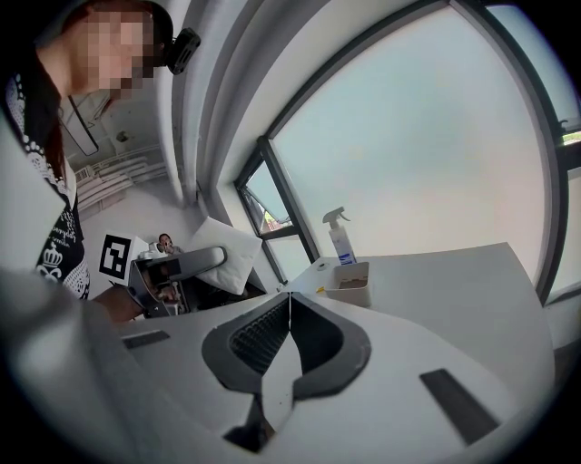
Compared with pixel <388, 263>, is pixel <383, 178> closer to the camera?

No.

dist pixel <348, 209> to pixel <366, 139> (cm)?

45.8

Compared with pixel <212, 205>, is the container seen at <349, 283> farther from the camera?

No.

